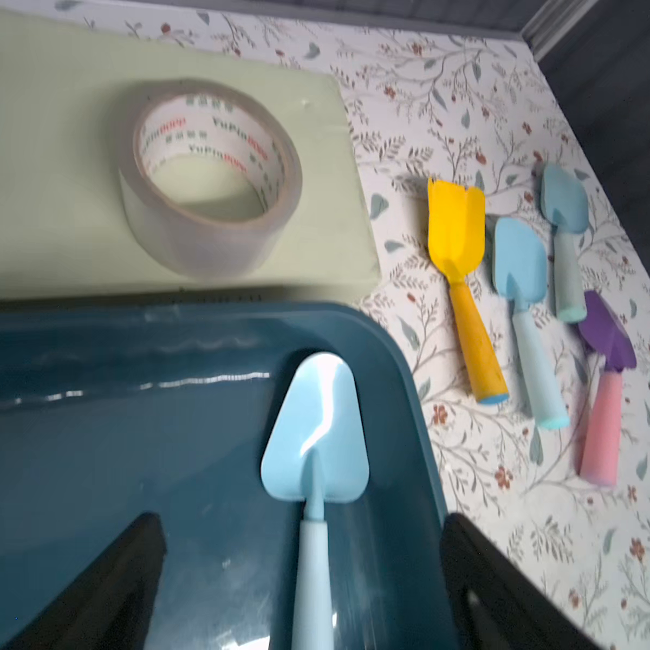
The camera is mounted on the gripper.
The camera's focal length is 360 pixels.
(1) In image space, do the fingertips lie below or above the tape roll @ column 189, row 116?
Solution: Below
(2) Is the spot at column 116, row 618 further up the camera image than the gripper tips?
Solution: No
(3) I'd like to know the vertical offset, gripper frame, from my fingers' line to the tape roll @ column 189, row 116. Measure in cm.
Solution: Up by 9.3 centimetres
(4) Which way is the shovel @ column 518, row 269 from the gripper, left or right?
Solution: Right
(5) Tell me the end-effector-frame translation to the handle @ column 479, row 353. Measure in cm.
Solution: Right by 15.0 centimetres / down by 7.0 centimetres / forward by 19.9 centimetres
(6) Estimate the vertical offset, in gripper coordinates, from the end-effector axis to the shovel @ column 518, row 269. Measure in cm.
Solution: Down by 3.3 centimetres
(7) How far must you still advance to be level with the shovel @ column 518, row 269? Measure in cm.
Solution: About 29.2 centimetres
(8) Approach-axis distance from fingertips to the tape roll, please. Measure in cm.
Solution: About 18.0 centimetres
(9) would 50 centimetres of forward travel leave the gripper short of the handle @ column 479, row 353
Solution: No
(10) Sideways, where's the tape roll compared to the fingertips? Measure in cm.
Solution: Left by 6.4 centimetres
